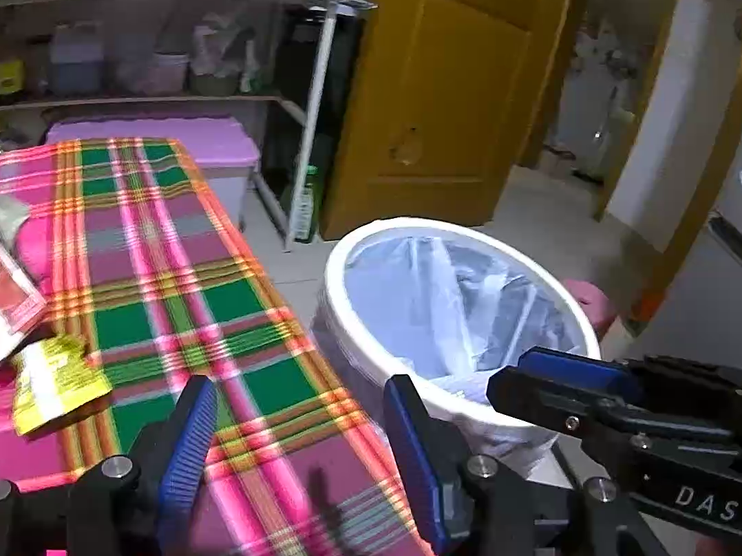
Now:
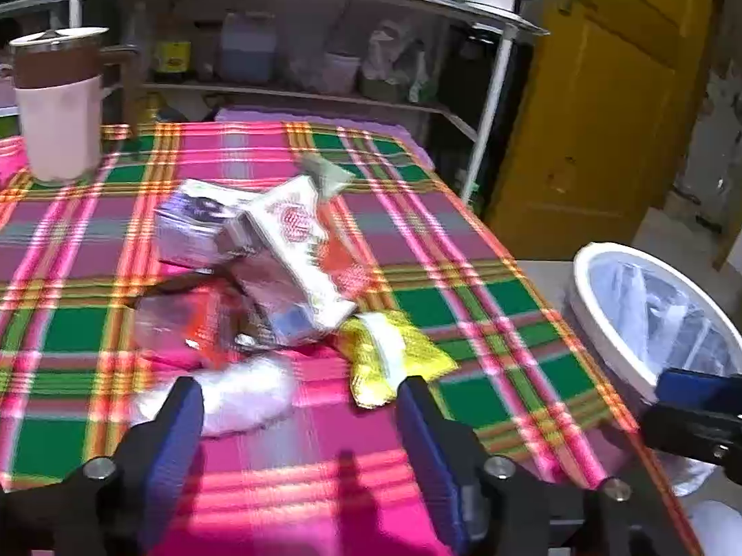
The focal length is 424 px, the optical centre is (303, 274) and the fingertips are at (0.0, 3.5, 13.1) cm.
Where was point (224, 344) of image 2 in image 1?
out of view
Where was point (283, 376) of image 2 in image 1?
out of view
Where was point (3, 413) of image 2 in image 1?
out of view
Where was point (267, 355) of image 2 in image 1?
out of view
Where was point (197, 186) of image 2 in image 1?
out of view
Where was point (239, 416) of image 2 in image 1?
out of view
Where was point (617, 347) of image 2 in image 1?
[358, 343]
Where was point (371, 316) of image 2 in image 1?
[35, 346]
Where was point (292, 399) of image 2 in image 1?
out of view
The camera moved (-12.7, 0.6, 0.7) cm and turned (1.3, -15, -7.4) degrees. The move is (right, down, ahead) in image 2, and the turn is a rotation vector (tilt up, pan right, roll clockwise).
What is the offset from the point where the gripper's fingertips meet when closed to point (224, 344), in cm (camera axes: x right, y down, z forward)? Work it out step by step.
Same point in image 1: out of view, so can't triangulate
Depth by eye ≈ 18.5 cm
Right of the camera = (x - centre x) * depth / focal length = (224 - 303) * 18.5 / 424 = -3.4 cm
Down from the camera = (y - centre y) * depth / focal length = (344 - 274) * 18.5 / 424 = 3.1 cm
Offset = (right, down, depth) - fingertips = (-3.4, 3.1, 18.5) - (0.0, 3.5, 13.1) = (-3.4, -0.4, 5.4) cm
Between the fingers? no
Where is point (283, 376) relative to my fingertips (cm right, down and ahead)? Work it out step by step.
Same point in image 1: out of view, so can't triangulate
Depth by eye ≈ 18.1 cm
Right of the camera ≈ -0.8 cm
Down from the camera ≈ 4.5 cm
Offset = (right, down, depth) - fingertips = (-0.8, 4.5, 18.1) - (0.0, 3.5, 13.1) = (-0.8, 1.0, 5.0) cm
Between the fingers? no
